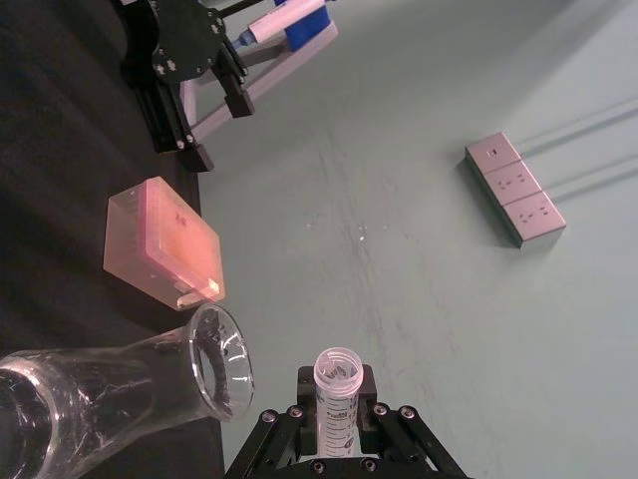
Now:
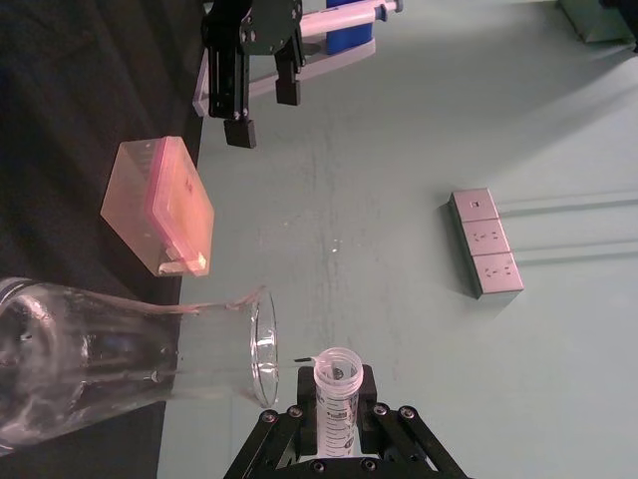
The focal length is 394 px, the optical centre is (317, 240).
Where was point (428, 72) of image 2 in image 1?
[411, 33]
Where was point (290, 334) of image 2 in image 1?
[340, 332]
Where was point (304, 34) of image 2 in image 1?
[261, 39]
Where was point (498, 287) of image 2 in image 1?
[539, 230]
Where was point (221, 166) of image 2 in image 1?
[235, 187]
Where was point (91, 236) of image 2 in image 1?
[98, 291]
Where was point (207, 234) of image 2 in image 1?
[215, 259]
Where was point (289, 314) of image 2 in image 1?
[333, 312]
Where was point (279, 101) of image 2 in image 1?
[235, 115]
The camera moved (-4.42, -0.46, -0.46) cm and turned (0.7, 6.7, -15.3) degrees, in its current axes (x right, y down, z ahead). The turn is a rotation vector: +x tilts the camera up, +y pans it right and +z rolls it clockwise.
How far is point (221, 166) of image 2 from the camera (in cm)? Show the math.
In image 1: (235, 187)
Lens distortion: small
With the camera's turn undone = (235, 187) rotated by (-0.7, -6.7, 15.3) degrees = (203, 164)
Shift in x = 203 - 221 = -18 px
Pixels from centre = 203 - 317 = -114 px
Depth = (focal length · move right - pixels from centre · move ahead) / shift = (394 · (-4.42) - (-114) · (-0.46)) / (-18) = (-1741.48 - 52.44) / (-18) = -1793.92 / (-18) = 99.7 cm
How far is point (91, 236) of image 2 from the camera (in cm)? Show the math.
In image 1: (98, 291)
Lens distortion: small
With the camera's turn undone = (98, 291) rotated by (-0.7, -6.7, 15.3) degrees = (26, 229)
Shift in x = 26 - 91 = -65 px
Pixels from centre = 26 - 317 = -291 px
Depth = (focal length · move right - pixels from centre · move ahead) / shift = (394 · (-4.42) - (-291) · (-0.46)) / (-65) = (-1741.48 - 133.86) / (-65) = -1875.34 / (-65) = 28.9 cm
